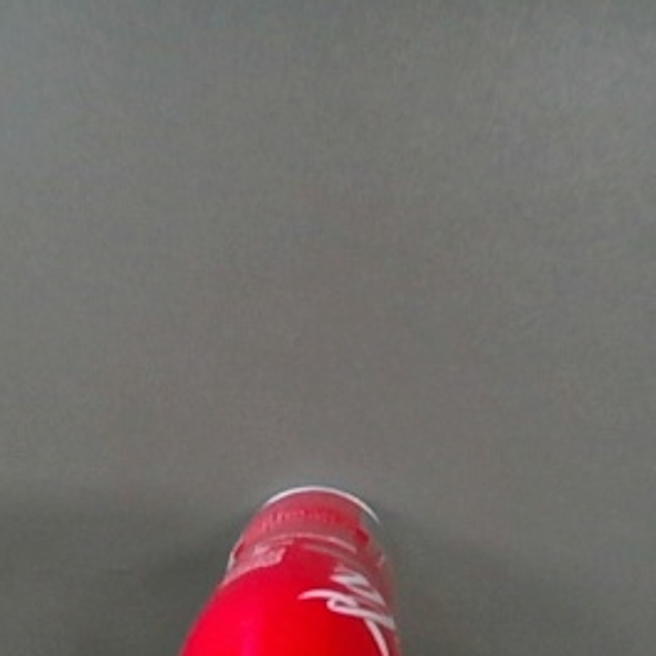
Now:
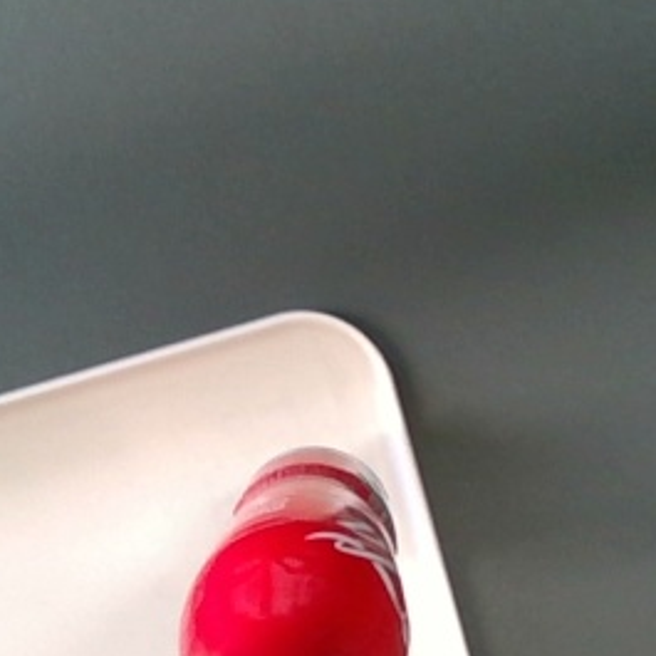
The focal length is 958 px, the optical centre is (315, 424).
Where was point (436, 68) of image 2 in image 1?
out of view
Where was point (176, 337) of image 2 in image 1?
out of view
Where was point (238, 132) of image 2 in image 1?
out of view
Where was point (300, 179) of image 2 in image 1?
out of view
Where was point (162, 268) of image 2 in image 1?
out of view
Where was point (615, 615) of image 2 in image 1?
out of view
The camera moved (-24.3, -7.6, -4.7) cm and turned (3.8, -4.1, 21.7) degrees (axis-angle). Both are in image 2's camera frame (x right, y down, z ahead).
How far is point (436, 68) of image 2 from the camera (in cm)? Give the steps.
Match in image 1: out of view, so can't triangulate
Depth by eye ≈ 35.8 cm
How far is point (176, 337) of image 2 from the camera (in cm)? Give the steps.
Match in image 1: out of view, so can't triangulate
Depth by eye ≈ 37.0 cm
